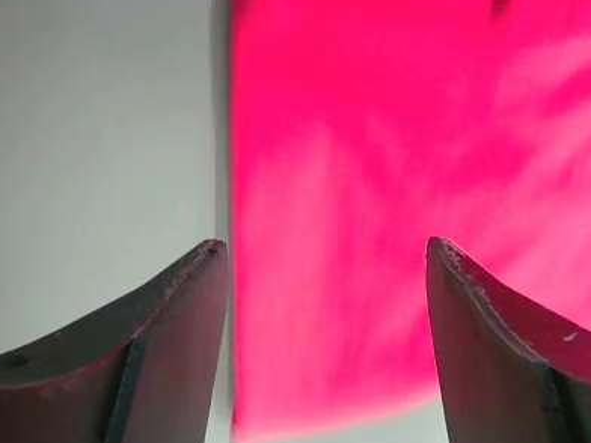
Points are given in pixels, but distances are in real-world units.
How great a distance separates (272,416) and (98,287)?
3.92 inches

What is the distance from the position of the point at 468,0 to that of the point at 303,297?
13.7 cm

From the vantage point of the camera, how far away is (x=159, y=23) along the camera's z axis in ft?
0.640

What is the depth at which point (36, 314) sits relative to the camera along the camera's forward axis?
0.764 feet

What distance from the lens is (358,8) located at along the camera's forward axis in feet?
0.671

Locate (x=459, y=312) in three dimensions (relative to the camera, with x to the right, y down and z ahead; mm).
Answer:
(31, 17, 112)

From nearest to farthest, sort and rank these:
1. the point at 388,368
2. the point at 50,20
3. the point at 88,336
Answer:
the point at 88,336 < the point at 50,20 < the point at 388,368

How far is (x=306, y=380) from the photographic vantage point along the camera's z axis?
0.899 feet

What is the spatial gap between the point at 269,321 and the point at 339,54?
0.376 feet

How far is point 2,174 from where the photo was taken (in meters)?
0.204

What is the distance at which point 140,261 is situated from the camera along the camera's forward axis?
23.6 cm

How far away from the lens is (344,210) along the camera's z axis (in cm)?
24.4

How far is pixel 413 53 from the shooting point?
0.216 meters

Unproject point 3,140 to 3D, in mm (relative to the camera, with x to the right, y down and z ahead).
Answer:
(-97, -27, 198)

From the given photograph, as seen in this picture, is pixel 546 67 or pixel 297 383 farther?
pixel 297 383

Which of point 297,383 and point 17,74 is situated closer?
point 17,74

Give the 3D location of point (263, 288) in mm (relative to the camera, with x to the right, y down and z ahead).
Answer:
(-13, 27, 247)

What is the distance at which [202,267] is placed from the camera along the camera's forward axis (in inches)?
4.88

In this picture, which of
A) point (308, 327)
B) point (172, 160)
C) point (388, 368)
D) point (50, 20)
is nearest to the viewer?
point (50, 20)

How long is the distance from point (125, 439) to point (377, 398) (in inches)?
9.13

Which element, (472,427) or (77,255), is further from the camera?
(77,255)

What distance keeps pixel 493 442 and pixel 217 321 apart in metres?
0.070

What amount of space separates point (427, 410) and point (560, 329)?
0.888 ft
